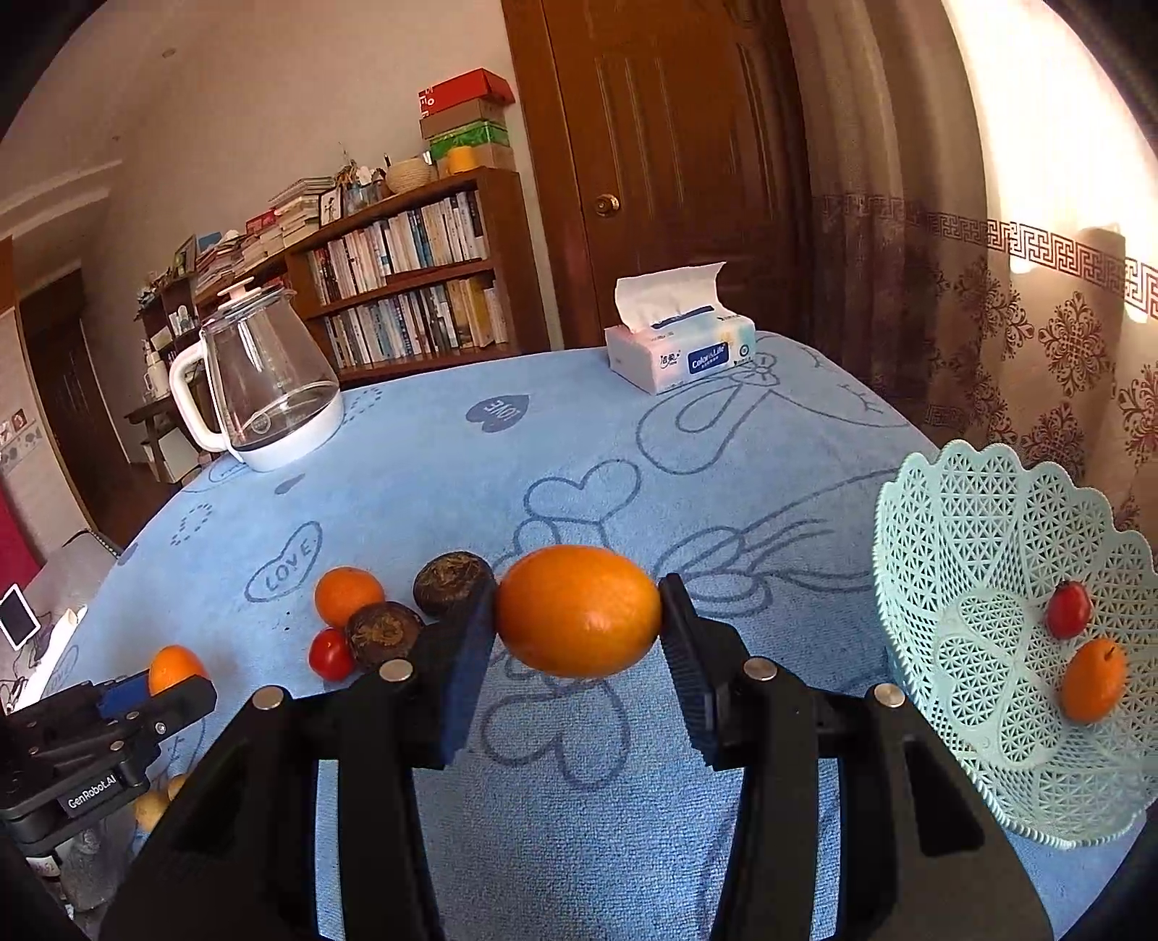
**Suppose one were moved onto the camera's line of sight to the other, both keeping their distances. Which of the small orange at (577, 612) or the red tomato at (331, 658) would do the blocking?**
the small orange

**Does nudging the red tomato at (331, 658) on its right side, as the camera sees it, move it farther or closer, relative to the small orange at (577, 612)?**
farther

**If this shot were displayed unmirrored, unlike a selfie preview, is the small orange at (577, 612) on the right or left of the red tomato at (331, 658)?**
right

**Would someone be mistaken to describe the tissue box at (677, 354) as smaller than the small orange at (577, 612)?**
yes

